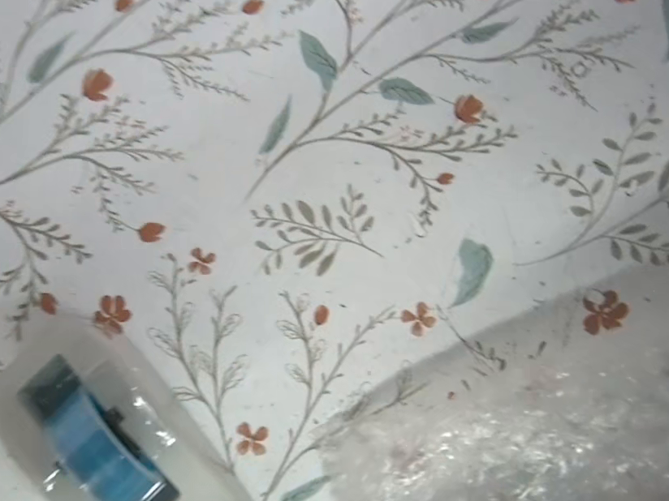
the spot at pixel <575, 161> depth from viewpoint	26.3 cm
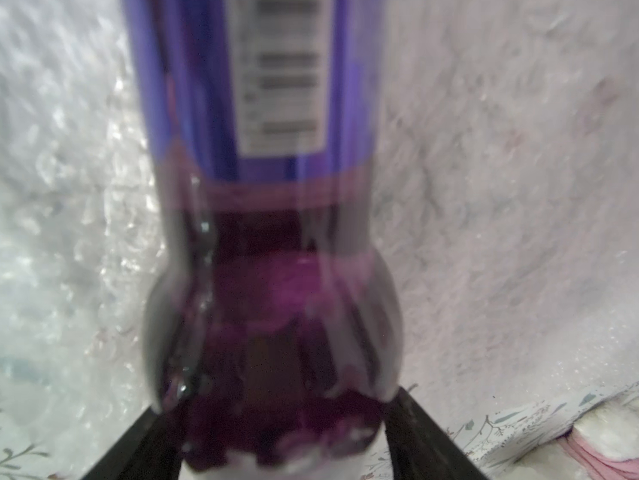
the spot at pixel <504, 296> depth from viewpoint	15.2 cm
